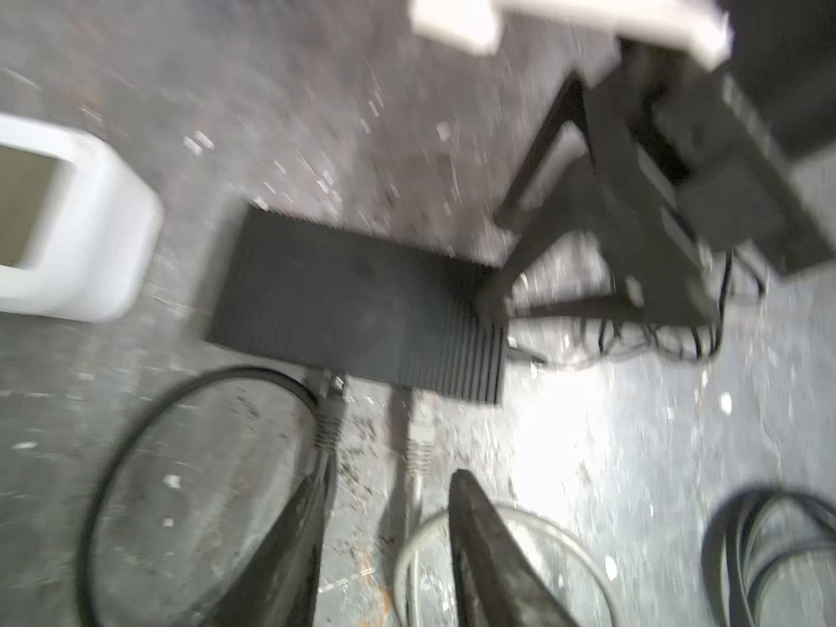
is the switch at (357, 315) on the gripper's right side no
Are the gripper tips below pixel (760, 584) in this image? no
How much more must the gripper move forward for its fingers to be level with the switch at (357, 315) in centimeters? 9.1cm
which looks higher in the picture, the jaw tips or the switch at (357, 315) the switch at (357, 315)
